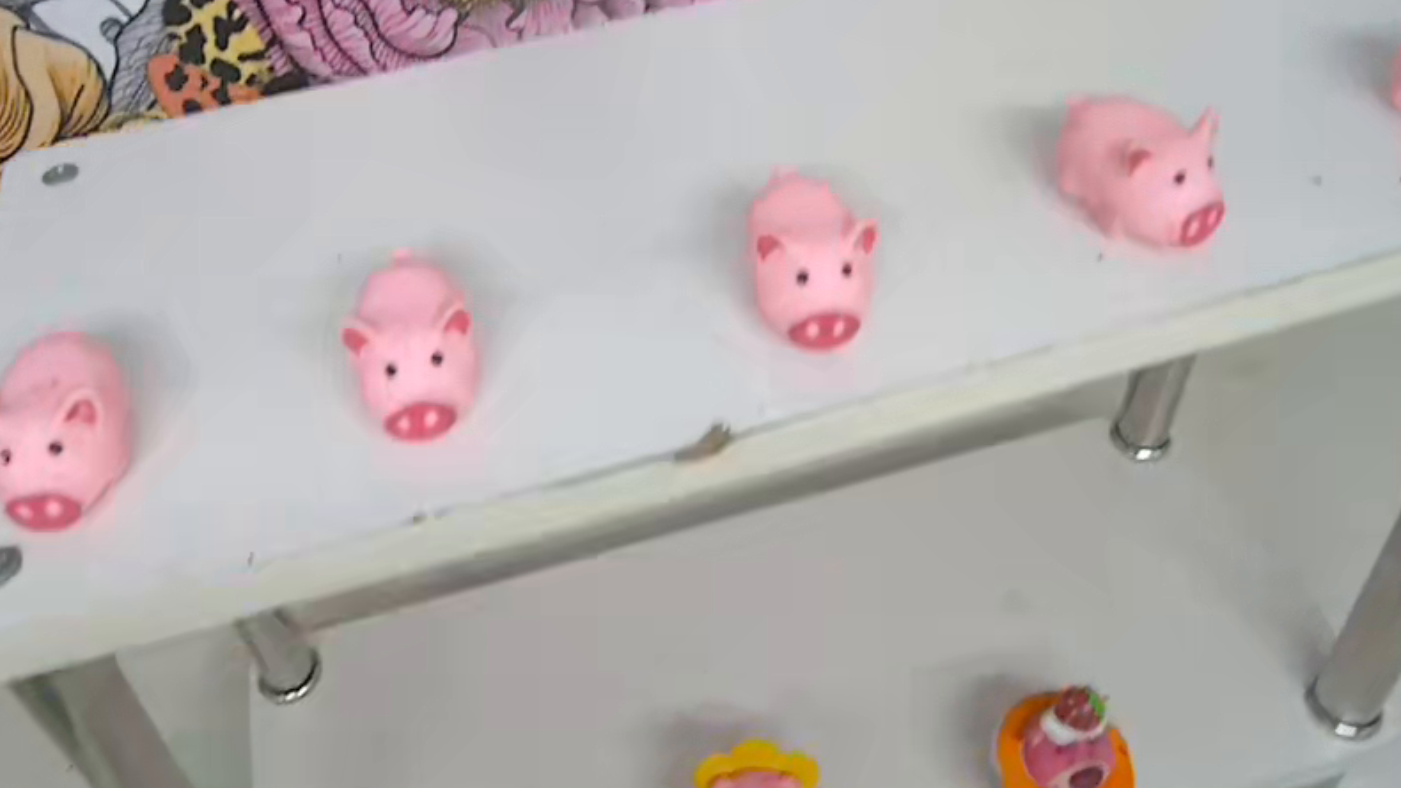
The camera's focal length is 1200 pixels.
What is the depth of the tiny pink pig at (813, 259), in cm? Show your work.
Real size ≈ 4.2 cm
Endpoints: (813, 180), (813, 350)
Apparent size = 350 - 180 = 170 px
Distance from the camera = focal length · real size / apparent size = 1200 · 4.2 / 170 = 29.6 cm
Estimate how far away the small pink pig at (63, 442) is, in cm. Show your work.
Real size ≈ 4.1 cm
Endpoints: (19, 352), (95, 507)
Apparent size = √((95 - 19)² + (507 - 352)²) = 173 px
Distance from the camera = focal length · real size / apparent size = 1200 · 4.1 / 173 = 28.4 cm
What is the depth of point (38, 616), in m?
0.272
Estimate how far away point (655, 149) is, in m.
0.378
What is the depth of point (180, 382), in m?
0.323
